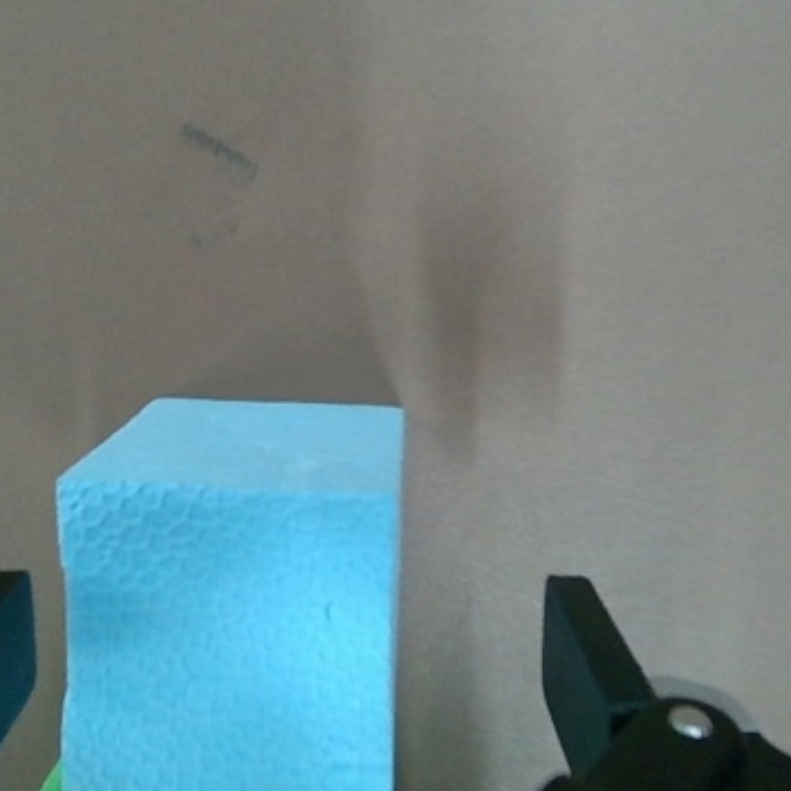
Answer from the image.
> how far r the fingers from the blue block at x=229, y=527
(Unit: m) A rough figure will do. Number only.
0.03
